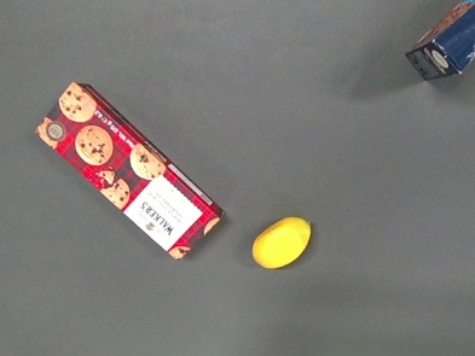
the cookie box seen at x=82, y=128 length estimate = 8.6in
the lemon len = 3.0in
lens-to-lemon distance = 21.9in
the lemon real width = 1.9in
